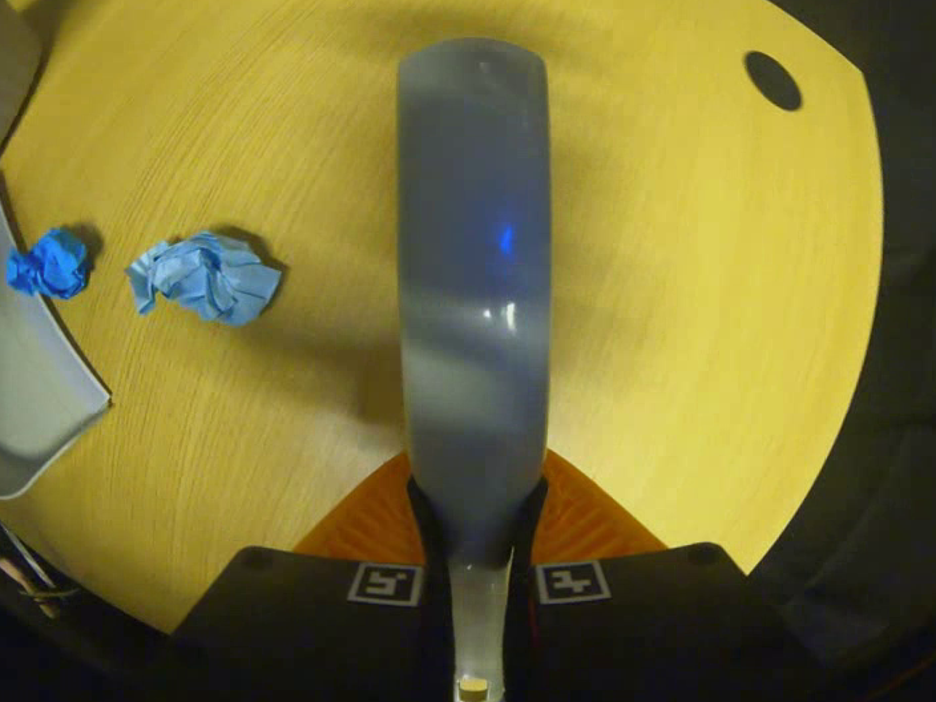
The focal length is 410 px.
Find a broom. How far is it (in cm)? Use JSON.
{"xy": [471, 262], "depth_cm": 8.8}
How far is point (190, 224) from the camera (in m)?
0.155
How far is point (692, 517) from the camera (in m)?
0.193
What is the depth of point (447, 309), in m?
0.090
